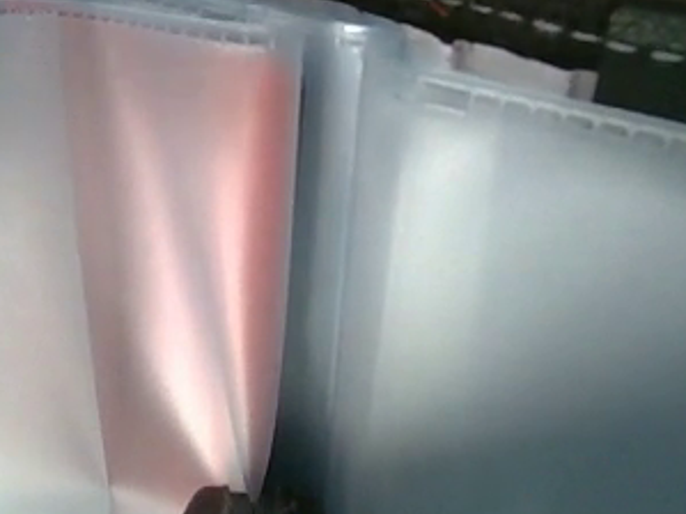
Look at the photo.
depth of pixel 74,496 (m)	0.102
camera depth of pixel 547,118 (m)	0.065
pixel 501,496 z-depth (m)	0.079
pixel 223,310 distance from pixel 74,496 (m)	0.036
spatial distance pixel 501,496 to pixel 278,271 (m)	0.027
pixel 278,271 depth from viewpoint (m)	0.080
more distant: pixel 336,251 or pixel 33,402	pixel 33,402
